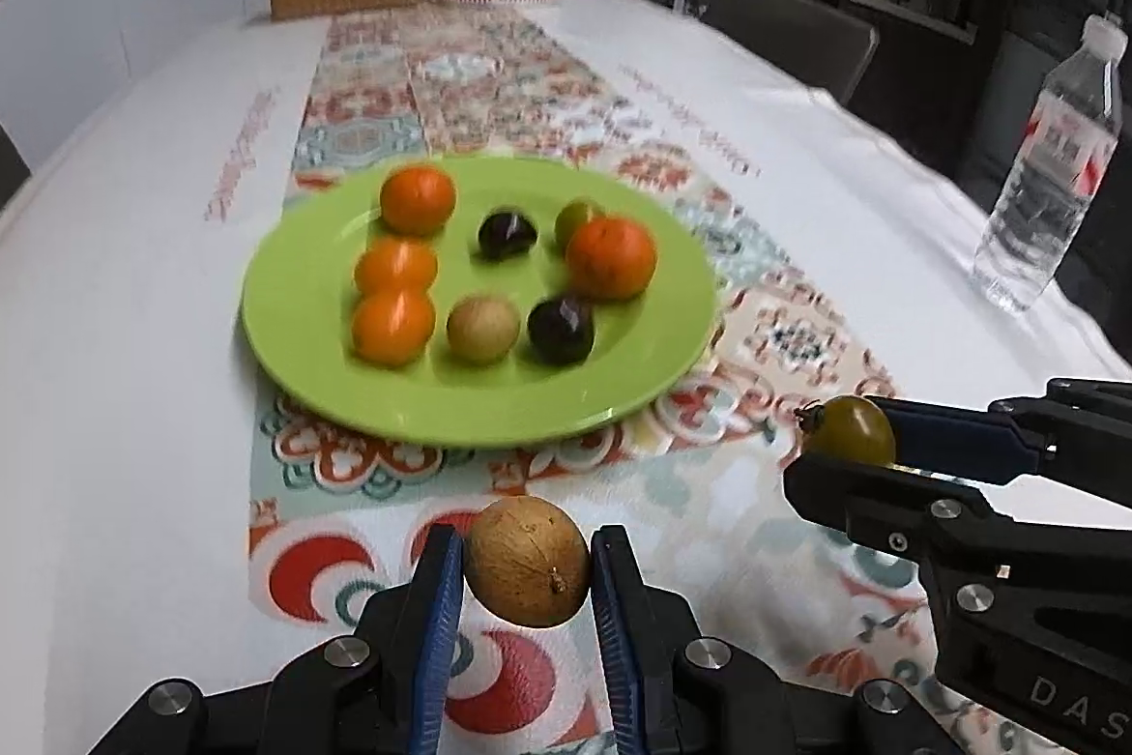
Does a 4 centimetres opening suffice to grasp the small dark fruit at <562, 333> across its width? Yes
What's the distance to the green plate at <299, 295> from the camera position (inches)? 9.9 inches
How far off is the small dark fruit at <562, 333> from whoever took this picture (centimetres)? 23.1 centimetres
